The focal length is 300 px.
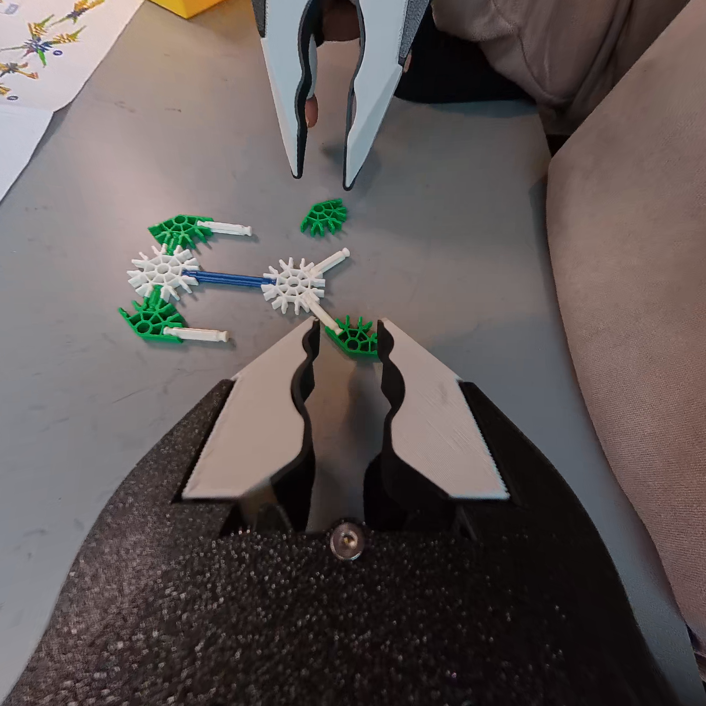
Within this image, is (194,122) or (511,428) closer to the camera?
(511,428)

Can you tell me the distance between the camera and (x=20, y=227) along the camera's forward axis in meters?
0.179

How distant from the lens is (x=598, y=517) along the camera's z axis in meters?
0.154

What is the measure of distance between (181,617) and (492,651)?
4.4cm

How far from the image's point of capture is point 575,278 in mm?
189

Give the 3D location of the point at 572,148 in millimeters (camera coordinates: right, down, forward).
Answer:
(158, -148, 213)

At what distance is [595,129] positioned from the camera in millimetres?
197

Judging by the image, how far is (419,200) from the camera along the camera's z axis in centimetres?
22.2

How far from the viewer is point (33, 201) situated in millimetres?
186

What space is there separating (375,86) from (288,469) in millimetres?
196

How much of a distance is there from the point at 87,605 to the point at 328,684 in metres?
0.040

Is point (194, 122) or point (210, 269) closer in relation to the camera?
point (210, 269)

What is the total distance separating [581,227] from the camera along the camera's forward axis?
193 millimetres

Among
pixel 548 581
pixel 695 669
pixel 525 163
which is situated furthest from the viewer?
pixel 525 163

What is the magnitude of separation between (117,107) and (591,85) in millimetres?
391

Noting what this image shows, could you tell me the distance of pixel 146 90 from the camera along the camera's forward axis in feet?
0.763

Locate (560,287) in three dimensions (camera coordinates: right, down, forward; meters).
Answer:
(0.138, -0.043, 0.197)
